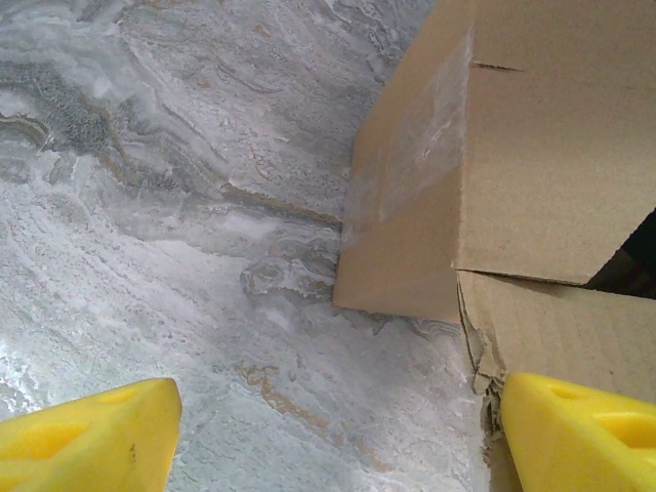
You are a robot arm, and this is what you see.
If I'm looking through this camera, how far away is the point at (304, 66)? 0.302 metres
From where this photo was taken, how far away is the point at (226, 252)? 0.267 metres
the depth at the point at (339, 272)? 0.269 metres
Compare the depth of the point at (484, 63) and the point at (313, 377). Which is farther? The point at (313, 377)
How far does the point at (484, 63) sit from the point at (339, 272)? 0.167 metres
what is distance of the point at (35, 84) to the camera 0.258 metres
